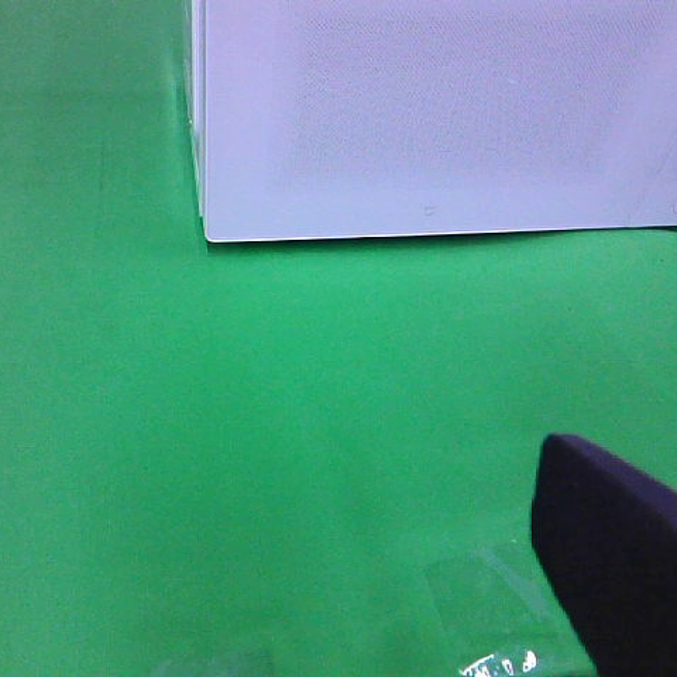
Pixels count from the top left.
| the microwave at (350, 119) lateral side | Right. |
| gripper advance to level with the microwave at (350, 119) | 0.361 metres. |
